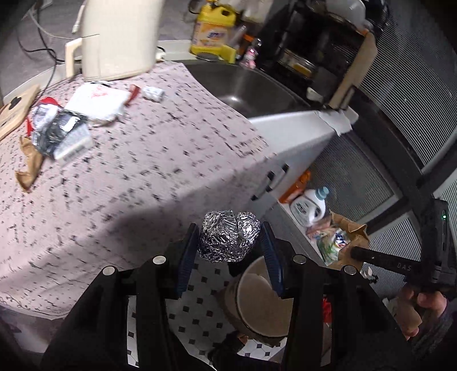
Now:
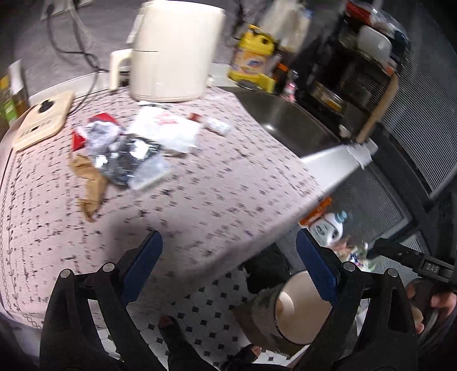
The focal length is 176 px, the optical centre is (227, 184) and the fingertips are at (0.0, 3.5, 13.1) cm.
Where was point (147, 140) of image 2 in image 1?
[74, 113]
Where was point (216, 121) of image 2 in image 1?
[153, 89]
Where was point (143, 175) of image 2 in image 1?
[65, 145]
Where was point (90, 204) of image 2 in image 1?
[25, 176]
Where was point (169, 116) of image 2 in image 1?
[102, 89]
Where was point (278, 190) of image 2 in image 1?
[208, 150]
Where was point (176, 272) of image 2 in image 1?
[79, 237]
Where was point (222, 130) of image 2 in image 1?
[156, 96]
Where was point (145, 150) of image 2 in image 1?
[73, 123]
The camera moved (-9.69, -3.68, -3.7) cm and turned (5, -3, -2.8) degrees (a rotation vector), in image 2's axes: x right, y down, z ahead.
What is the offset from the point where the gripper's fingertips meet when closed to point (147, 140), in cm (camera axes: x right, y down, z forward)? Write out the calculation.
Same point in image 1: (74, 113)
Lens distortion: too large to triangulate
Depth ~ 22.0 cm
Right of the camera ~ -11.1 cm
Down from the camera ~ -6.1 cm
Offset = (right, down, depth) - fingertips = (-11.1, -6.1, 22.0) - (0.0, 3.5, 13.1) = (-11.1, -9.6, 8.9) cm
Between the fingers? no
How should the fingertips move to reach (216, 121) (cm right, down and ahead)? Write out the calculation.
Same point in image 1: (153, 89)
Lens distortion: too large to triangulate
Depth ~ 32.6 cm
Right of the camera ~ -2.1 cm
Down from the camera ~ -12.2 cm
Offset = (right, down, depth) - fingertips = (-2.1, -12.2, 32.6) - (0.0, 3.5, 13.1) = (-2.1, -15.7, 19.5) cm
Between the fingers? no
